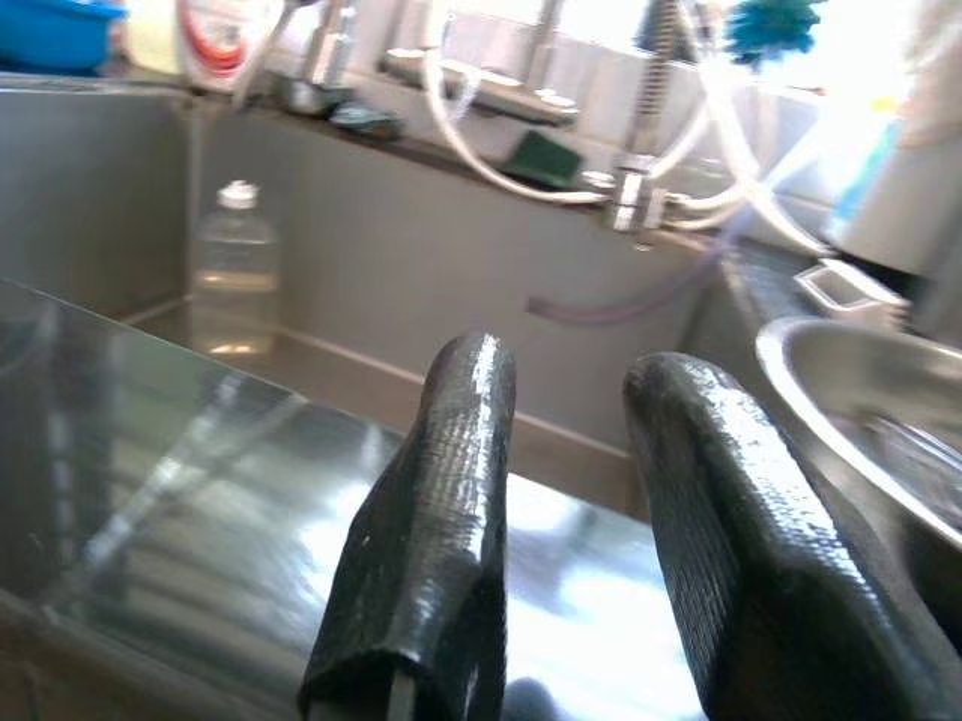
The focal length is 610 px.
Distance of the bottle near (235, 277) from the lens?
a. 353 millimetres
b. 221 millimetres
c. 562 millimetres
c. 562 millimetres
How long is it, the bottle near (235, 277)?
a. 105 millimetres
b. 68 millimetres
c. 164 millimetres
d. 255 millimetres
c. 164 millimetres
